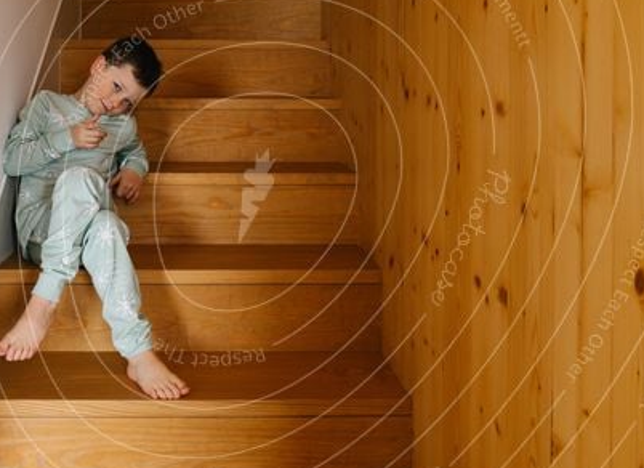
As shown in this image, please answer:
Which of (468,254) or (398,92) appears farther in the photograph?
(398,92)

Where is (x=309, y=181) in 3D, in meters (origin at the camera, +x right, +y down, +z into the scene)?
(-0.03, -0.11, 2.10)

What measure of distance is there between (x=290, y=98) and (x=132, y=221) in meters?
0.63

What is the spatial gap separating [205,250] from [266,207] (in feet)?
0.57

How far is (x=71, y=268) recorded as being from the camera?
5.46 ft

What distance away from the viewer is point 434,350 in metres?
1.48

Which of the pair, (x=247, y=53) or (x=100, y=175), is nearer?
(x=100, y=175)

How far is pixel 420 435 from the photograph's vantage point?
1.55m

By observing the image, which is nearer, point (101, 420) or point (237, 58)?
point (101, 420)

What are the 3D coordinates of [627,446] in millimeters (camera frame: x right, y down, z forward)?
(259, 181, 861)

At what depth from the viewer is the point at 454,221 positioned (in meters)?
1.39

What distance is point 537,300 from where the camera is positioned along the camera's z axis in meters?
1.08

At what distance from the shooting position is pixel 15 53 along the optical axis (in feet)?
6.46

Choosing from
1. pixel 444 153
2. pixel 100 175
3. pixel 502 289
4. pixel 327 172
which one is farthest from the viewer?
pixel 327 172

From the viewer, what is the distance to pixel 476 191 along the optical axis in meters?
1.31

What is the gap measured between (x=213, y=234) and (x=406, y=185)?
538 millimetres

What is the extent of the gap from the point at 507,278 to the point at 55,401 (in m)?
0.74

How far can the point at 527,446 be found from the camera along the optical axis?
1.11 m

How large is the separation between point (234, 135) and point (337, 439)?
90cm

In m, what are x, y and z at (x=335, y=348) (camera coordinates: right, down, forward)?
(0.02, 0.21, 1.84)

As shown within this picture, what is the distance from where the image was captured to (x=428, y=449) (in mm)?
1504

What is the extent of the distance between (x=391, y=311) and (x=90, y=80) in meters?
0.75

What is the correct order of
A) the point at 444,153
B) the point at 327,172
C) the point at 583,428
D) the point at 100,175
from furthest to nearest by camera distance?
1. the point at 327,172
2. the point at 100,175
3. the point at 444,153
4. the point at 583,428
